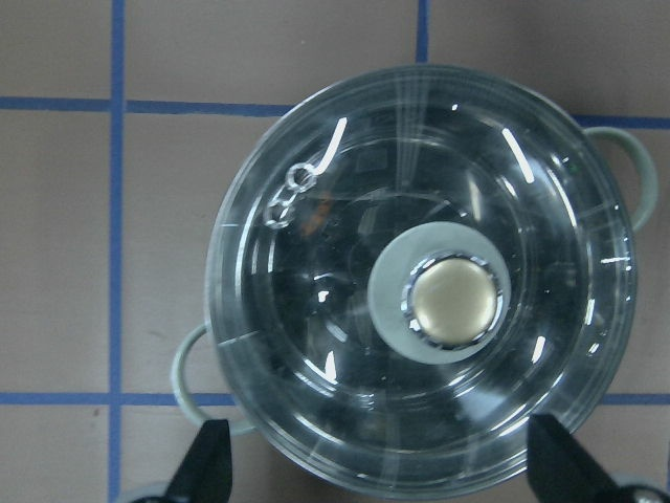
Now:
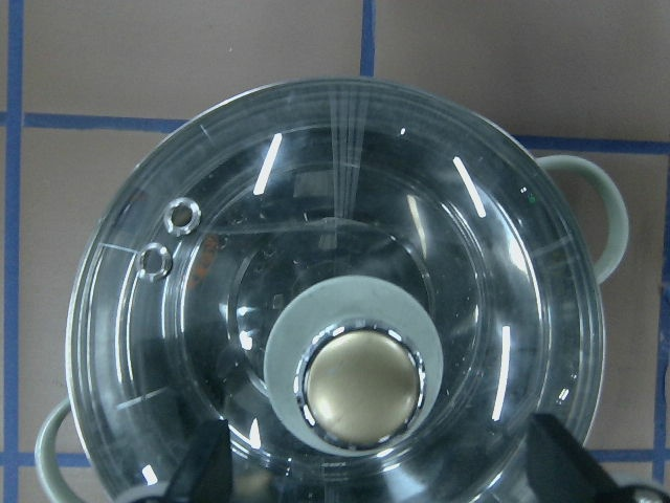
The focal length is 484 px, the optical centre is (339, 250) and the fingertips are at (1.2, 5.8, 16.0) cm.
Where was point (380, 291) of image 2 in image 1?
[461, 233]
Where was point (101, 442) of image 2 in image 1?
[231, 359]
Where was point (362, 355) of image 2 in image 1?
[453, 277]
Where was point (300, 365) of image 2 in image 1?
[408, 285]
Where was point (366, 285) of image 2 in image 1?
[450, 228]
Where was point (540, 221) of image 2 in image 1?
[587, 188]
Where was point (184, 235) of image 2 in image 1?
[299, 193]
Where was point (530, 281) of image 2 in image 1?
[573, 239]
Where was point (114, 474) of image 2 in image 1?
[241, 384]
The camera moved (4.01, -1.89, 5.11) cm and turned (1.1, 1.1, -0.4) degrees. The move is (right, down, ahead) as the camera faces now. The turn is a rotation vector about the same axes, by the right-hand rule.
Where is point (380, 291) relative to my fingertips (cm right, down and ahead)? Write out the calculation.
Same point in image 1: (461, 233)
Lens distortion: small
Without the rotation = (461, 233) rotated by (-1.1, -1.1, 0.4) degrees = (451, 243)
Parallax in x = 451 - 380 = 71 px
Pixels from centre = 451 - 339 = 112 px
Depth = (focal length * move right - pixels from centre * move ahead) / parallax = (484 * 4.01 - 112 * 5.11) / 71 = (1940.84 - 572.32) / 71 = 1368.52 / 71 = 19.3 cm
Right of the camera = (x - centre x) * depth / focal length = (380 - 339) * 19.3 / 484 = 1.6 cm
Down from the camera = (y - centre y) * depth / focal length = (291 - 250) * 19.3 / 484 = 1.6 cm
From the fingertips = (right, down, depth) - fingertips = (1.6, 1.6, 19.3) - (1.2, 5.8, 16.0) = (0.4, -4.2, 3.3) cm
Would the fingertips close on that exact spot? no
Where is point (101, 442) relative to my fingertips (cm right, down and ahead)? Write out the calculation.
Same point in image 1: (231, 359)
Lens distortion: small
Without the rotation = (231, 359) rotated by (-1.1, -1.1, 0.4) degrees = (220, 369)
Parallax in x = 220 - 101 = 119 px
Pixels from centre = 220 - 339 = -119 px
Depth = (focal length * move right - pixels from centre * move ahead) / parallax = (484 * 4.01 - (-119) * 5.11) / 119 = (1940.84 - (-608.09)) / 119 = 2548.93 / 119 = 21.4 cm
Right of the camera = (x - centre x) * depth / focal length = (101 - 339) * 21.4 / 484 = -10.5 cm
Down from the camera = (y - centre y) * depth / focal length = (442 - 250) * 21.4 / 484 = 8.5 cm
From the fingertips = (right, down, depth) - fingertips = (-10.5, 8.5, 21.4) - (1.2, 5.8, 16.0) = (-11.7, 2.7, 5.4) cm
Would the fingertips close on that exact spot? no
